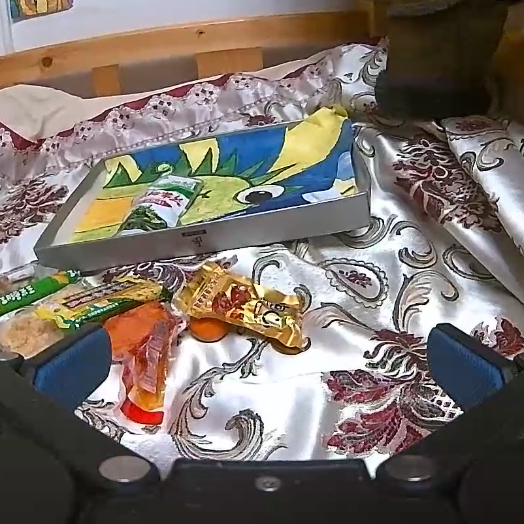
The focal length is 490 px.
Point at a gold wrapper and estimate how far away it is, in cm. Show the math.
Position in the image: (217, 294)
Opposite edges: (185, 284), (300, 321)
Span in pixels = √((300 − 185)² + (321 − 284)²) = 121 px
Real span ≈ 10.1 cm
Distance from the camera = focal length × real span / span in pixels = 490 × 10.1 / 121 = 40.9 cm
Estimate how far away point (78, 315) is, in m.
0.356
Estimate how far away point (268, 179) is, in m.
0.605
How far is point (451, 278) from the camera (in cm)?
41.8
